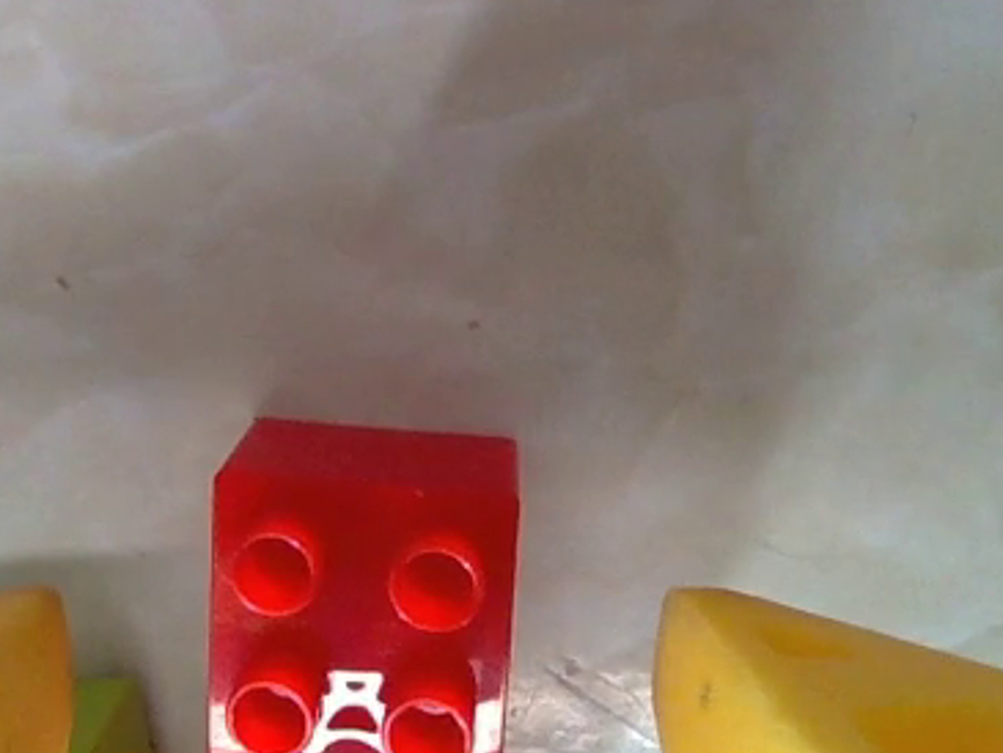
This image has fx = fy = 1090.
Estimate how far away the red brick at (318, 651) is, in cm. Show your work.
True size ≈ 3.1 cm
Endpoints: (210, 649), (510, 655)
Size in the image = √((510 - 210)² + (655 - 649)²) = 300 px
Depth = focal length · true size / size in the image = 1090 · 3.1 / 300 = 11.3 cm
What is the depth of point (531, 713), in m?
0.130
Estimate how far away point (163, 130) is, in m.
0.127
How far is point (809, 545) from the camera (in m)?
0.123
